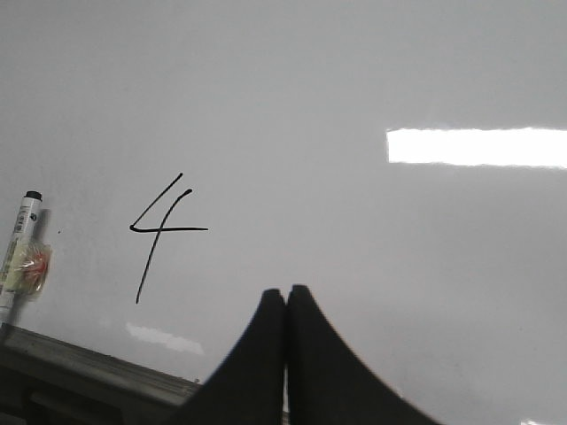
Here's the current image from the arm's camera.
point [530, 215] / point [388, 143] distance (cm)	11
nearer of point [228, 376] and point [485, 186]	point [228, 376]
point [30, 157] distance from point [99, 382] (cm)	26
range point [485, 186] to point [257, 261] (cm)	17
